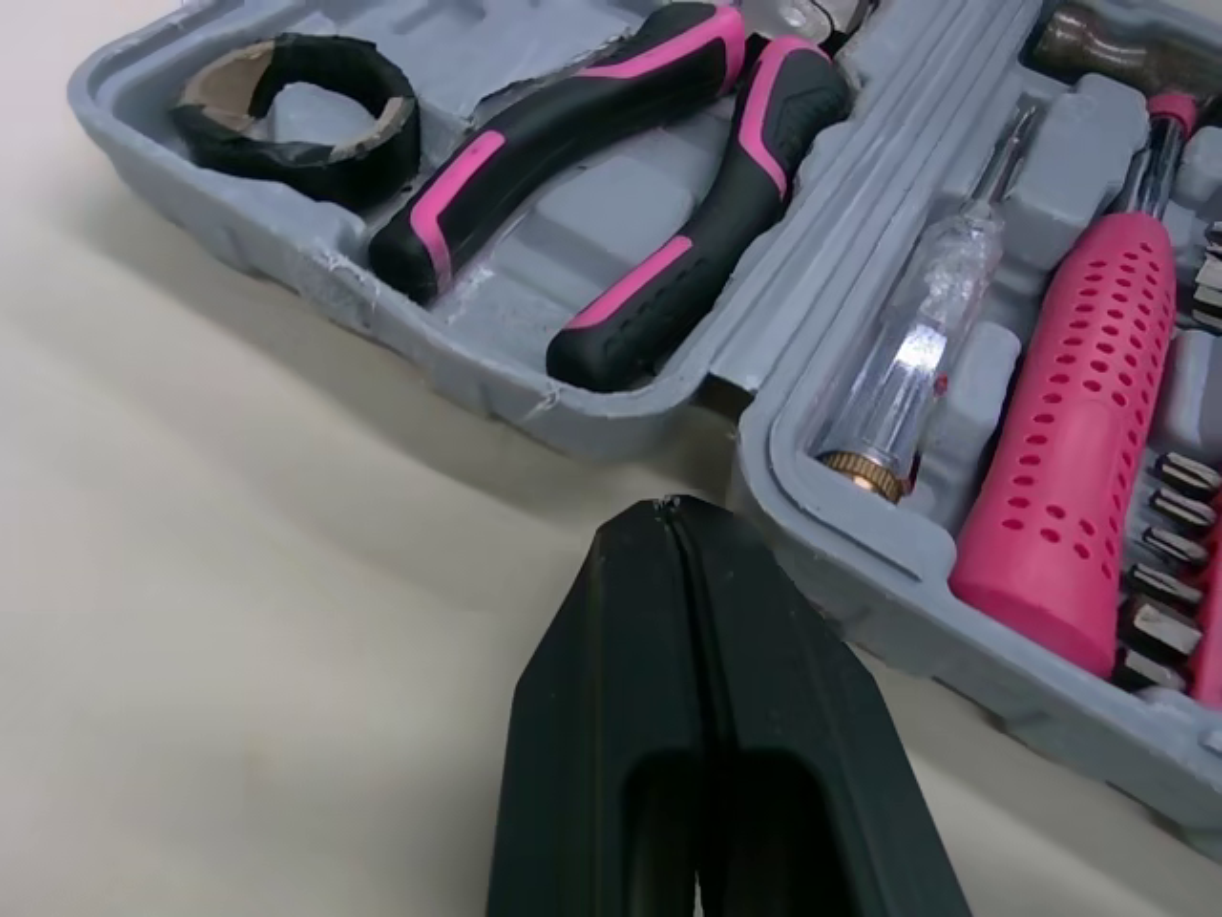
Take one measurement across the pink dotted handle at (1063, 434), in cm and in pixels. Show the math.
Actual size ≈ 2.1 cm
Edges: (1007, 424), (1142, 448)
Apparent size = √((1142 - 1007)² + (448 - 424)²) = 137 px
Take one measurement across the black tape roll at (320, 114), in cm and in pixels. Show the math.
Actual size ≈ 3.9 cm
Edges: (193, 78), (419, 143)
Apparent size = √((419 - 193)² + (143 - 78)²) = 235 px
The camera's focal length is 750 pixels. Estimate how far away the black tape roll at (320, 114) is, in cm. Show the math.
Depth = focal length × actual size / apparent size = 750 × 3.9 / 235 = 12.4 cm
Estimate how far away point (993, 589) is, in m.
0.095
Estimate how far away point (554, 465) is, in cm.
11.6
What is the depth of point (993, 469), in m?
0.112
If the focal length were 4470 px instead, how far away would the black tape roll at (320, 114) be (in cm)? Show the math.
Depth = focal length × actual size / apparent size = 4470 × 3.9 / 235 = 74.2 cm
